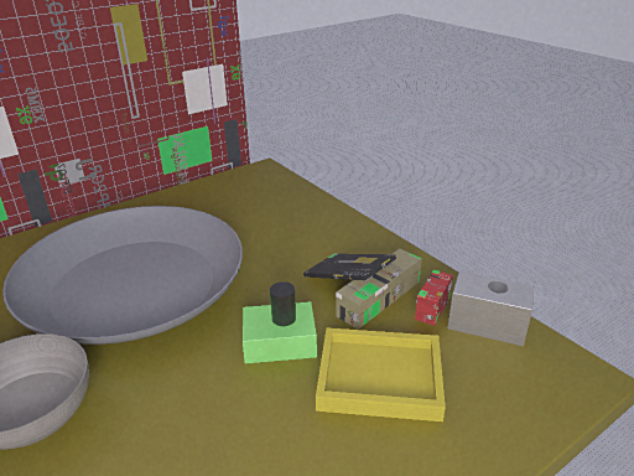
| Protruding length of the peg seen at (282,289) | 3.8 cm |
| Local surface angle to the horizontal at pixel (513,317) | 90° |
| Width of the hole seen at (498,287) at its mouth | 2.1 cm |
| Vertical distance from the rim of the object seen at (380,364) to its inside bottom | 1.2 cm |
